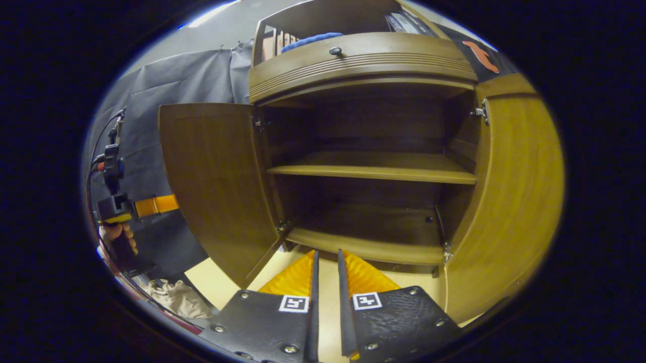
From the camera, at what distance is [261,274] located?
1.513 feet

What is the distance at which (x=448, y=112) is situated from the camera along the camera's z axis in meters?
0.311

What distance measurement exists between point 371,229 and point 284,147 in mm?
409

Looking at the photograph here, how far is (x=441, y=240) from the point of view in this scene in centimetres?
36.5

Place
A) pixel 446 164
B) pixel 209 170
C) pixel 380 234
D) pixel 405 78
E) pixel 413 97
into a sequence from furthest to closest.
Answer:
pixel 380 234
pixel 413 97
pixel 446 164
pixel 209 170
pixel 405 78

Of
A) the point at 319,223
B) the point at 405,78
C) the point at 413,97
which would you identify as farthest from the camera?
the point at 319,223

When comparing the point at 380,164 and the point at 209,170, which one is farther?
the point at 380,164

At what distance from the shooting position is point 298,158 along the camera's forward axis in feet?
1.638

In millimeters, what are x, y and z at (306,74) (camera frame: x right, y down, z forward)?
(-33, -251, 249)

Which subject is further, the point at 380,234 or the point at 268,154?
the point at 380,234

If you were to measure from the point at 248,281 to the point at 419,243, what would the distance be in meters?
0.500

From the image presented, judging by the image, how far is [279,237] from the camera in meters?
0.470

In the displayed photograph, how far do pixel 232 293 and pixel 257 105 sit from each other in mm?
658

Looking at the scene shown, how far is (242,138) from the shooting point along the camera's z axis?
0.316 metres

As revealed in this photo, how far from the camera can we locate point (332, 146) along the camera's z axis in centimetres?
56.7

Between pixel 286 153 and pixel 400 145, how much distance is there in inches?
14.16

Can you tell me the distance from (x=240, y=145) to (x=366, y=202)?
542 mm

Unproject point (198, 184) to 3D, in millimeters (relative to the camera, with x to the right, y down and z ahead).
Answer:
(-223, -2, 227)

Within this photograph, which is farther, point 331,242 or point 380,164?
point 331,242

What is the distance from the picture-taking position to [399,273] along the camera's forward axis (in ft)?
1.336

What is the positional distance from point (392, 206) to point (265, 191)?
496 millimetres

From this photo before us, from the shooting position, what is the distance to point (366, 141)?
1.671 ft

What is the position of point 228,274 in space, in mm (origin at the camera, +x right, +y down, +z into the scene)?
(-213, 226, 264)
